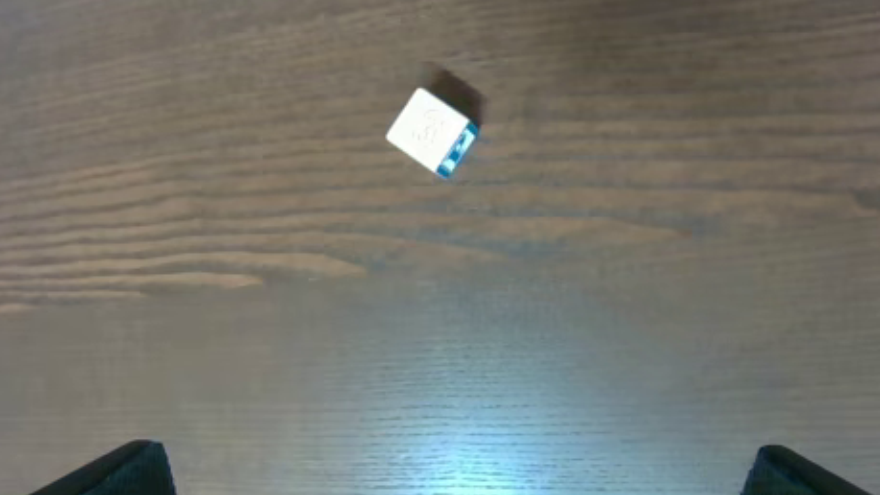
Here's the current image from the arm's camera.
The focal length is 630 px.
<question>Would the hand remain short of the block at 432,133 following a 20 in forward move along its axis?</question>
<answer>nope</answer>
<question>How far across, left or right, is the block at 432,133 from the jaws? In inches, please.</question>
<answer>That's 0.3 in left.</answer>
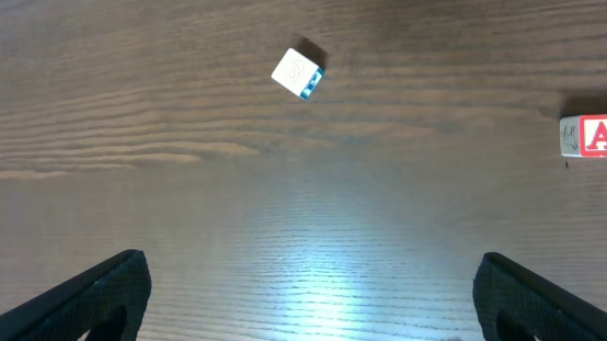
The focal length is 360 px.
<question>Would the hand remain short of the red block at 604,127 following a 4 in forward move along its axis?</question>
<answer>yep</answer>
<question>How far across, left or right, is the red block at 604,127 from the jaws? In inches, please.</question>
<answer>That's 8.2 in right.</answer>
